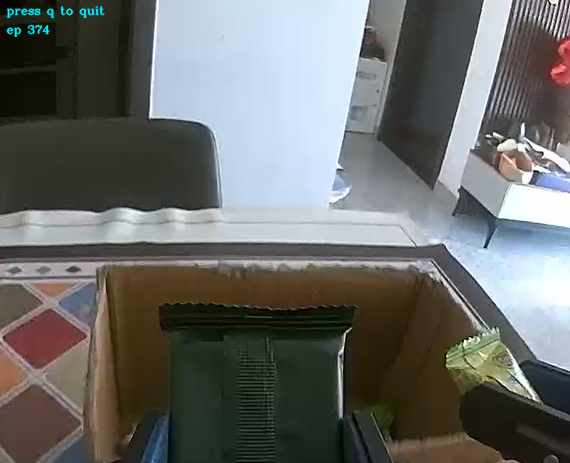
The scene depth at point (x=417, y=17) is 3.25 meters.
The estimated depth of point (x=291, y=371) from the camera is 0.12 meters.
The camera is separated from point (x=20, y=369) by 0.39 meters.
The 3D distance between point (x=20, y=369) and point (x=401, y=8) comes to 3.55 meters.
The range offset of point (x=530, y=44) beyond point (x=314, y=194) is 0.64 meters.
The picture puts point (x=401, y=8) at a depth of 3.28 meters.
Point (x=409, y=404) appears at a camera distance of 0.36 meters.
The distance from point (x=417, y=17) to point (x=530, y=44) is 1.16 meters.
